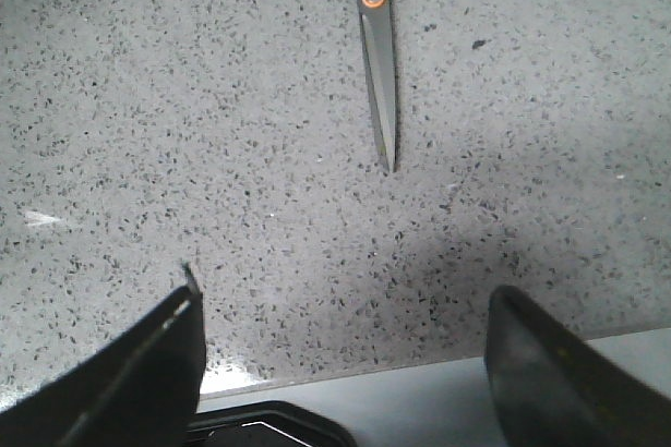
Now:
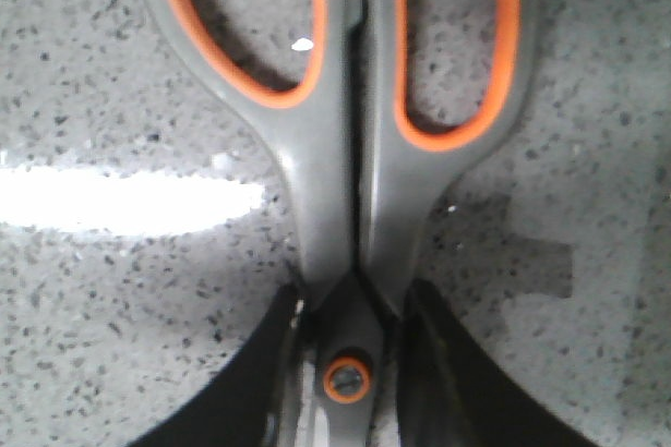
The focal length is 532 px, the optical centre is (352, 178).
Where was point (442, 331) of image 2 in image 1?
on the gripper
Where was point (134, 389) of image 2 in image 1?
[264, 41]
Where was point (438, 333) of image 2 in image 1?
on the gripper
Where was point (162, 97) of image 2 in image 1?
out of view
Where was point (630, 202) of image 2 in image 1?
out of view
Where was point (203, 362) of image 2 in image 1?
[297, 21]
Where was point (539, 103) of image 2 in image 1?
out of view
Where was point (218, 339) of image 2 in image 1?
[303, 9]
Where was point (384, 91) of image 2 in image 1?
out of view
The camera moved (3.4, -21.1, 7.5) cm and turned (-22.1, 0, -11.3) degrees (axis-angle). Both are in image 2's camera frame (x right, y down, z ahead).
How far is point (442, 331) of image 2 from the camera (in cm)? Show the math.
Match in image 1: it moves with the camera, so can't triangulate
Depth by eye: about 9.2 cm
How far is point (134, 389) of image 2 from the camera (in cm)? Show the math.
Match in image 1: (264, 41)
Lens distortion: small
Without the rotation = (264, 41) rotated by (22.1, 0, 11.3) degrees = (303, -234)
Shift in y = -234 - 389 = -623 px
Pixels from centre = -234 - 178 = -412 px
Depth = (focal length * move down - pixels from centre * move ahead) / shift = (532 * (-21.1) - (-412) * 7.5) / (-623) = (-11225.2 - (-3090)) / (-623) = -8135.2 / (-623) = 13.1 cm
